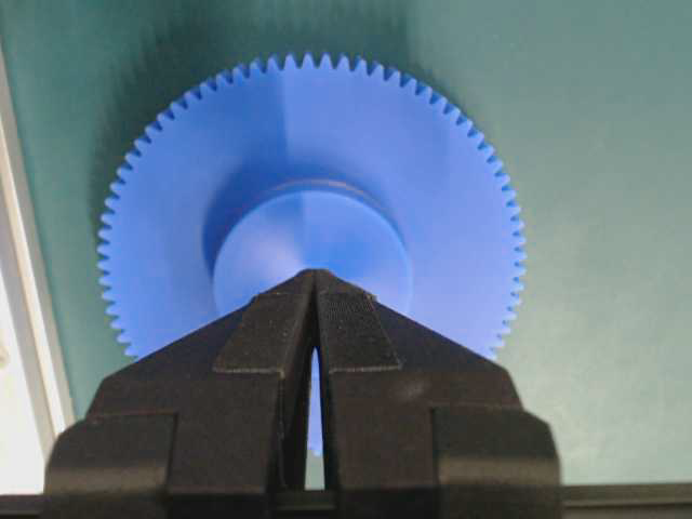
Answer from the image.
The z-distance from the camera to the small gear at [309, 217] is 18.6 centimetres.
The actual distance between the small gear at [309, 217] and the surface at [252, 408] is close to 9.9 centimetres.
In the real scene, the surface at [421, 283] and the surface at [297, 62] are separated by 7.2 centimetres, point to point.
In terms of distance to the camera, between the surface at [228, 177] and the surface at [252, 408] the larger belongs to the surface at [228, 177].
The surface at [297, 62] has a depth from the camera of 19.3 centimetres.
